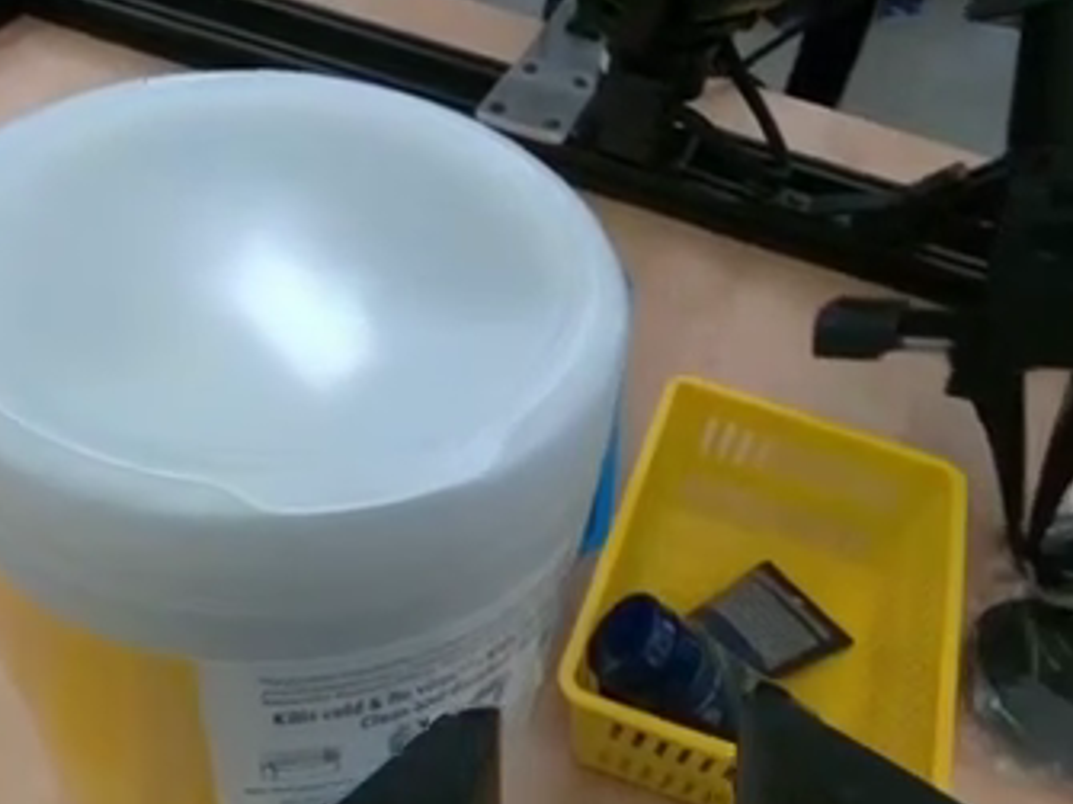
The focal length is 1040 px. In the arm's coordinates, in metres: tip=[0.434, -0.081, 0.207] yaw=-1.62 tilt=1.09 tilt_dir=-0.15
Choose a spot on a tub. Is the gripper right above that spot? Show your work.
Tub: pixel (251, 379)
Spot straight below the gripper: below the picture
Offset right in the picture ~ -0.044 m
Offset up in the picture ~ 0.044 m
Picture right, in the arm's axes = (cos(yaw), sin(yaw)) = (cos(-1.62), sin(-1.62)) = (-0.049, -0.999)
Picture up, in the arm's axes = (-sin(yaw), cos(yaw)) = (0.999, -0.049)
Move = offset right * picture right + offset up * picture up = -0.044 * (-0.049, -0.999) + 0.044 * (0.999, -0.049) = (0.046, 0.042) m
Goal = tip + move = (0.434, -0.081) + (0.046, 0.042) = (0.480, -0.039) m
Length of the move = sqrt(0.046**2 + 0.042**2) = 0.062 m
Lined up (within 0.02 m)? 0.062 >= 0.02, so no
